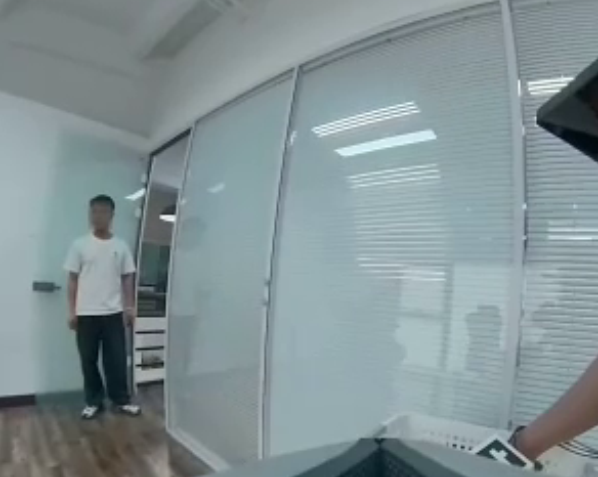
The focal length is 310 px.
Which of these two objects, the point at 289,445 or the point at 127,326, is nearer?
the point at 289,445

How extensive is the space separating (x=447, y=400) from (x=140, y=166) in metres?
3.357

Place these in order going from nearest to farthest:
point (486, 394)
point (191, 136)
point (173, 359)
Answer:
point (486, 394), point (173, 359), point (191, 136)

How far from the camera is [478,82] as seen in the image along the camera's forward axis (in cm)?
100.3

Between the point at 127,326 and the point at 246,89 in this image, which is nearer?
the point at 246,89

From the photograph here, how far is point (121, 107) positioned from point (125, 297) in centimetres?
183.5

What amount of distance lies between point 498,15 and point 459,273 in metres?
1.089

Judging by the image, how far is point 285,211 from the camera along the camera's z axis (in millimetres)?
1567

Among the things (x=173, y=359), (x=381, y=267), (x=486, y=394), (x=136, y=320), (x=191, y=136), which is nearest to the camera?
(x=486, y=394)

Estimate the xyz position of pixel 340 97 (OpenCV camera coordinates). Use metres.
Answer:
(0.179, -0.690, 1.473)

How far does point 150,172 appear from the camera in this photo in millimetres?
3164

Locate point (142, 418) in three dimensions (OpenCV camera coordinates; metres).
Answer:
(-1.438, 1.476, 2.395)

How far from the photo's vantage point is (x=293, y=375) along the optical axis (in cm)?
136.0

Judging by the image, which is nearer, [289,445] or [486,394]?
[486,394]

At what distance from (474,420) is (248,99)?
2149 mm

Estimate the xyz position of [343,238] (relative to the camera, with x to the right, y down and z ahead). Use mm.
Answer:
(181, -2, 1296)

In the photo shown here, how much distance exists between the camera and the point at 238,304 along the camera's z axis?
5.612 ft

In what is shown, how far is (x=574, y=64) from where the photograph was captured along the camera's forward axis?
2.490ft

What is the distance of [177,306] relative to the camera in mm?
2232

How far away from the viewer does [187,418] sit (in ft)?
6.650

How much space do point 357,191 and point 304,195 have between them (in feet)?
0.995

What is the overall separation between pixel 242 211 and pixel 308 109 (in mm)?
658

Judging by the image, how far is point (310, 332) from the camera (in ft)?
4.372
